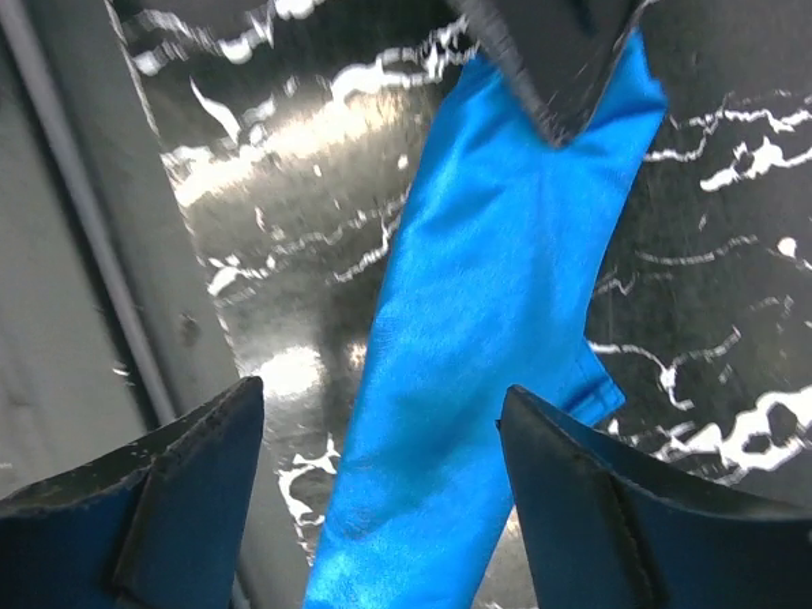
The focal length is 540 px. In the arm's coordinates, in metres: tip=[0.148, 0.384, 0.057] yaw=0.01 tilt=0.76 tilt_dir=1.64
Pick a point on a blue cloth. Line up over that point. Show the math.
Blue cloth: pixel (510, 218)
Where the gripper would land: (379, 383)
Gap right in the picture ≈ 0.040 m
Gap up in the picture ≈ 0.051 m
Picture right, in the arm's axes = (cos(yaw), sin(yaw)) = (cos(0.01), sin(0.01)) = (1.000, 0.010)
Picture up, in the arm's axes = (-sin(yaw), cos(yaw)) = (-0.010, 1.000)
Move = gap right * picture right + gap up * picture up = 0.040 * (1.000, 0.010) + 0.051 * (-0.010, 1.000) = (0.039, 0.051) m
Target = tip + move = (0.148, 0.384) + (0.039, 0.051) = (0.187, 0.435) m
Length of the move = sqrt(0.039^2 + 0.051^2) = 0.064 m
Lined up before moving (within 0.02 m)? 0.064 >= 0.02, so no
